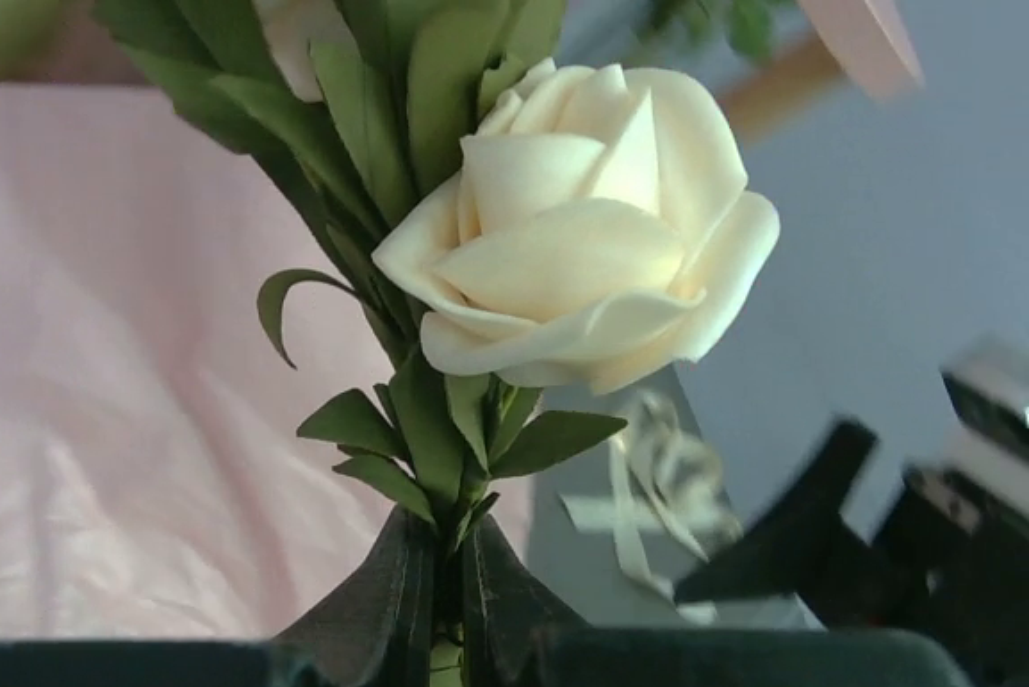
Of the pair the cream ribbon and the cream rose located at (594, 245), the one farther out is the cream ribbon.
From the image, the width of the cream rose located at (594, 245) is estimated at 4.3 centimetres.
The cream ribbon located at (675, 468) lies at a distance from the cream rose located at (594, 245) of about 71.6 centimetres.
